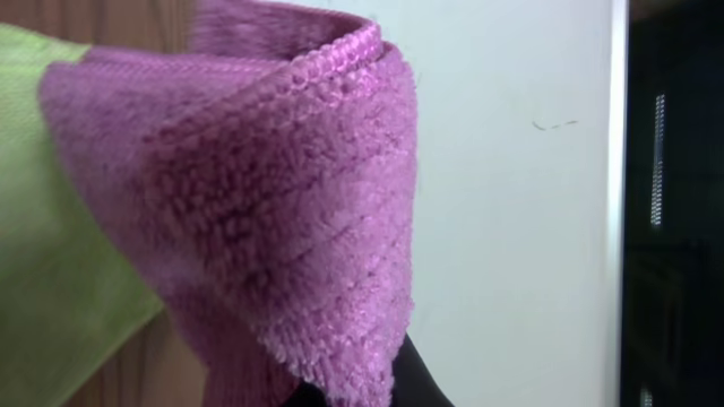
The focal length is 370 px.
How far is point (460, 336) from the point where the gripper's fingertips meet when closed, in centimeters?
32.7

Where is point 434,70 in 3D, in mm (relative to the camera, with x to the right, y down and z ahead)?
(69, -132, 362)

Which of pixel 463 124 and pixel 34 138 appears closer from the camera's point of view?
pixel 34 138

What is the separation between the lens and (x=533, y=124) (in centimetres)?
35.7

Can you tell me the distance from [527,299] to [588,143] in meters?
0.166

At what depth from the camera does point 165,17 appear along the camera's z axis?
0.934 ft

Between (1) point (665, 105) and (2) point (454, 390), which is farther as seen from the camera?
(1) point (665, 105)

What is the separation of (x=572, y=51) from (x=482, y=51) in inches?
3.33

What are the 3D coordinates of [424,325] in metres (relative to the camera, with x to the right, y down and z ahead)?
(0.064, 0.128, 0.390)

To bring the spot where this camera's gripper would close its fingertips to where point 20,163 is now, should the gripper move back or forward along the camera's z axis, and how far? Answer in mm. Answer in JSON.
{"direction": "forward", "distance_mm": 63}

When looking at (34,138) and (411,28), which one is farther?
(411,28)

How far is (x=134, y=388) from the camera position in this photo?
0.255 meters

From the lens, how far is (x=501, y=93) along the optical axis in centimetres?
35.7

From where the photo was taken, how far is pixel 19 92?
0.161 m

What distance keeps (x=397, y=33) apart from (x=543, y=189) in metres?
0.210

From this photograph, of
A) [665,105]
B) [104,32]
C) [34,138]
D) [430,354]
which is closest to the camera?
[34,138]

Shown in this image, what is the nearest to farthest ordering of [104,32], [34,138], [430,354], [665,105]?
[34,138]
[104,32]
[430,354]
[665,105]

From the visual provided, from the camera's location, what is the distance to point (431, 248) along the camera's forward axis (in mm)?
380

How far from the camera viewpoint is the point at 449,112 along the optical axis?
1.195ft

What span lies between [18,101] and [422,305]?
0.347 m

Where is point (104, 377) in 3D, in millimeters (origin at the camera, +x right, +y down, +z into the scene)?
(-168, 111, 235)

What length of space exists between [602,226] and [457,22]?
24.6 centimetres

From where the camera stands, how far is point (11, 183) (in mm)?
157

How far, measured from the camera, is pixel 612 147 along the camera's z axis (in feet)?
1.159

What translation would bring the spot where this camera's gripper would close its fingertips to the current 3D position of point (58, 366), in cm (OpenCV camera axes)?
(-15.6, 4.9, 9.0)

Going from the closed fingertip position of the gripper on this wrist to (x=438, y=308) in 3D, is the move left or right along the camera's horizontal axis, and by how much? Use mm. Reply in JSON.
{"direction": "right", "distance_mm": 78}

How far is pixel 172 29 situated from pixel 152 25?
0.067 feet
